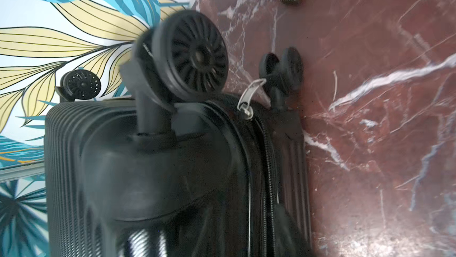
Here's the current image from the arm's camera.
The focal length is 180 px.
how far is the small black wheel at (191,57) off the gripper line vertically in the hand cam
up: 67 mm
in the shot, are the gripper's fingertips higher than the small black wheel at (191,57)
no
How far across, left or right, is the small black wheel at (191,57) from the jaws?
left: 32 mm
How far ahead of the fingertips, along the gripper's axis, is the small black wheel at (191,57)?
about 46 mm
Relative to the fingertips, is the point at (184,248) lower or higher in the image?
lower
